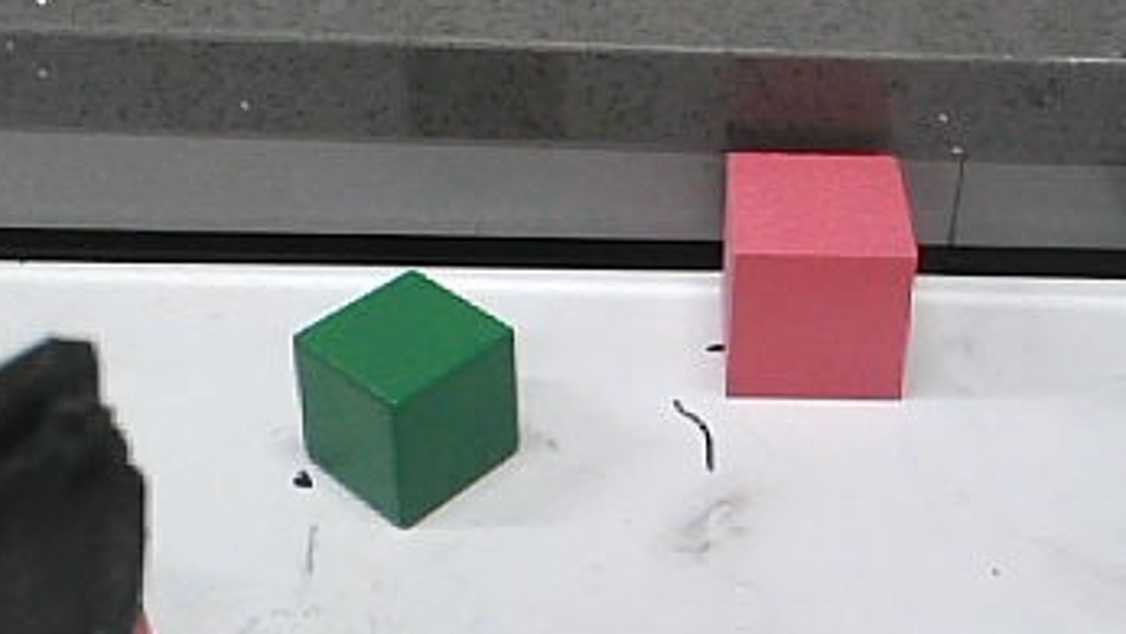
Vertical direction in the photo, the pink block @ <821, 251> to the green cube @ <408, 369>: down.
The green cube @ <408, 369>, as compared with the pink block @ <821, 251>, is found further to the left in the image.
